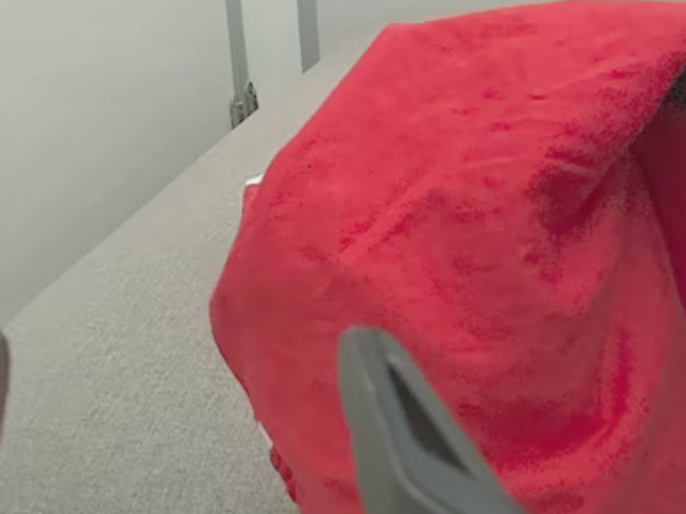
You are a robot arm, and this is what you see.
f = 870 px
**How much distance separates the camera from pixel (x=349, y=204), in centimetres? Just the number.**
21.7

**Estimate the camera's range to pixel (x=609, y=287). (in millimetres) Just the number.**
210

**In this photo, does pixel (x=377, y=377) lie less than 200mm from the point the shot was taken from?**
Yes.

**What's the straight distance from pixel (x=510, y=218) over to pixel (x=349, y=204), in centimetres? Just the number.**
4.0

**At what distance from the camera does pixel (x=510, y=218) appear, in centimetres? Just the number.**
19.9

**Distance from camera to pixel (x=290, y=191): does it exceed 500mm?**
No.

